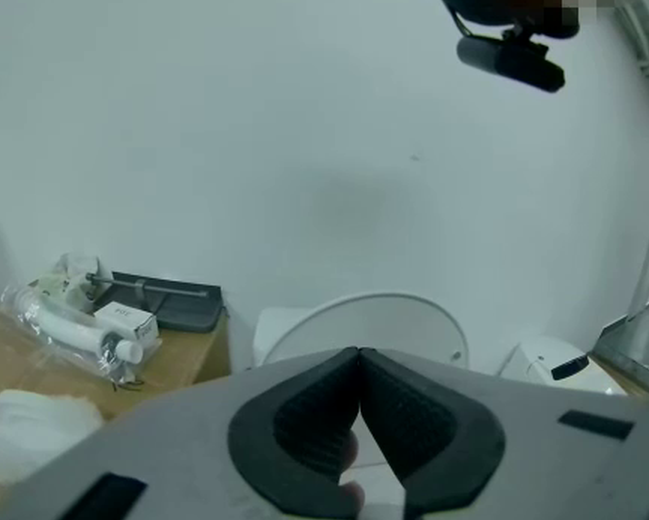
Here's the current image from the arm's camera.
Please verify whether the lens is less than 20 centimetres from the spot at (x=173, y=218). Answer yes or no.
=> No.
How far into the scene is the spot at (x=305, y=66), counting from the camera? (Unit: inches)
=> About 14.4 inches.
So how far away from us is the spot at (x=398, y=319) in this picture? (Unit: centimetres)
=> About 30.2 centimetres from the camera.
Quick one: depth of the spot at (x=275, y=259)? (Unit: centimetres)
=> Close to 48.0 centimetres.
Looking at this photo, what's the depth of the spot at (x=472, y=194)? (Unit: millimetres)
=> Close to 480 millimetres.
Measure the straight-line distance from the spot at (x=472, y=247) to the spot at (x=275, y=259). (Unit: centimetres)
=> 49.5 centimetres
